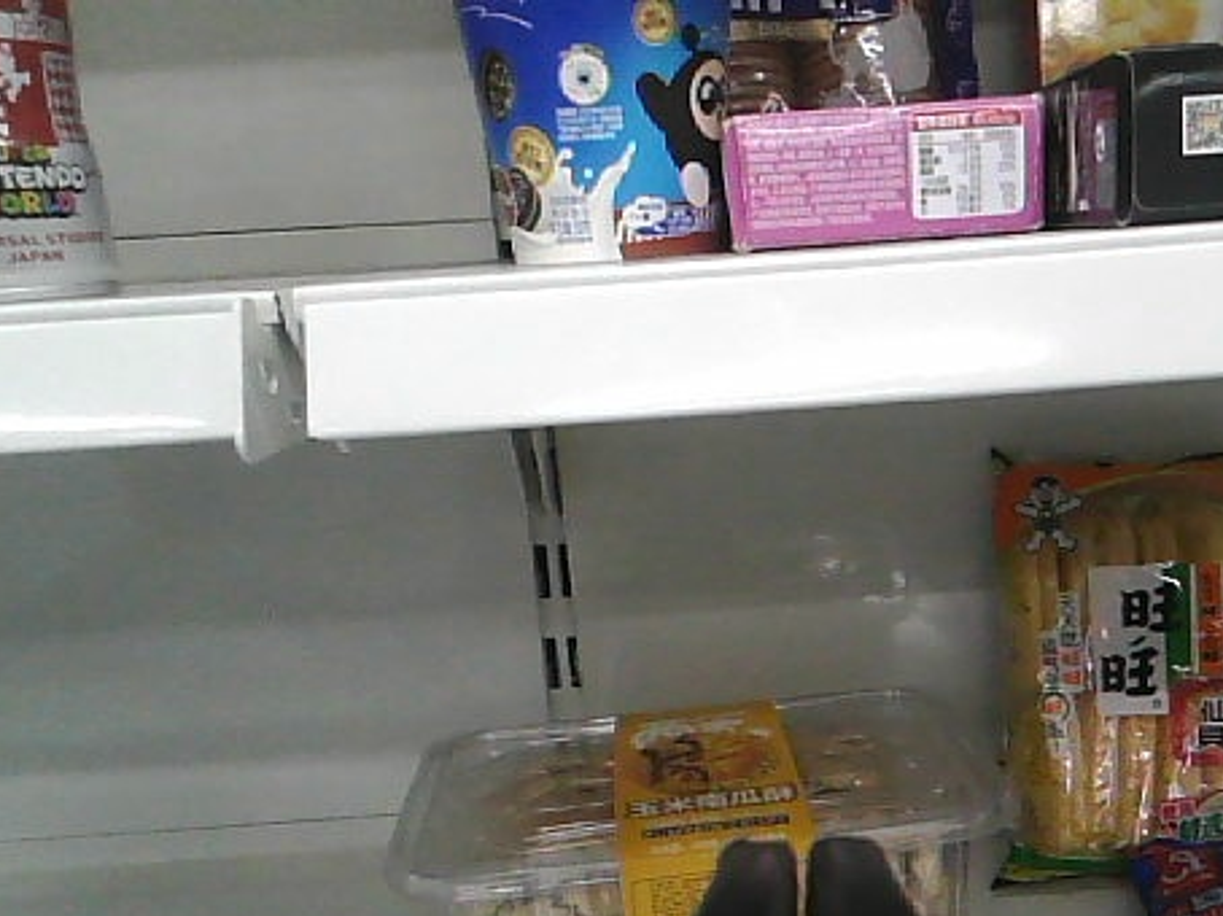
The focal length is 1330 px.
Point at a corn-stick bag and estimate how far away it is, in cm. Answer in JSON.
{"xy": [1130, 707], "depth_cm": 62.3}
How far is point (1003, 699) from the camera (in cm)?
69.5
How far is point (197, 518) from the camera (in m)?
0.667
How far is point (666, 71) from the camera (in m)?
0.380
